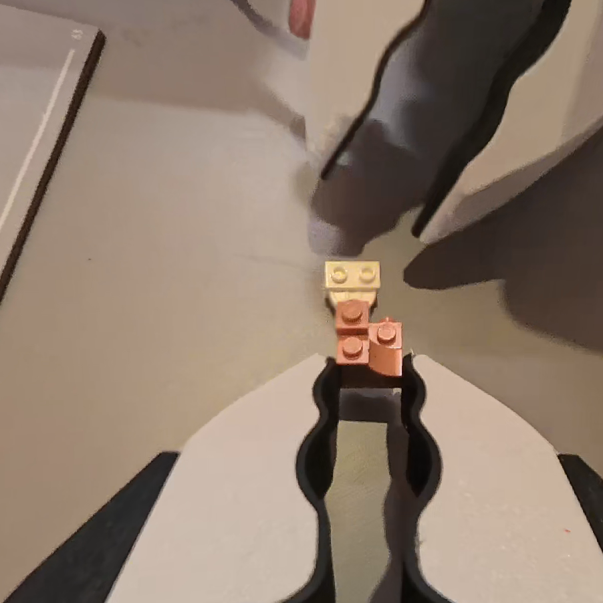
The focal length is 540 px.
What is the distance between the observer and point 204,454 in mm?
93

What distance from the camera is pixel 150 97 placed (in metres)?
0.201

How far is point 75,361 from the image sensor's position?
159 millimetres

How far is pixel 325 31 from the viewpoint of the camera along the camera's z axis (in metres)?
0.137

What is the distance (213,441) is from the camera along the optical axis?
0.316ft

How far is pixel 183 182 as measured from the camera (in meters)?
0.186

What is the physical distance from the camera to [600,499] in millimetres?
74

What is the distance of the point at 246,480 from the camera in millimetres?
85

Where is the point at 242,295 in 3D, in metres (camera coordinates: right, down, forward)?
(-0.016, 0.002, 0.169)

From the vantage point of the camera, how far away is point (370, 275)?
0.158 meters
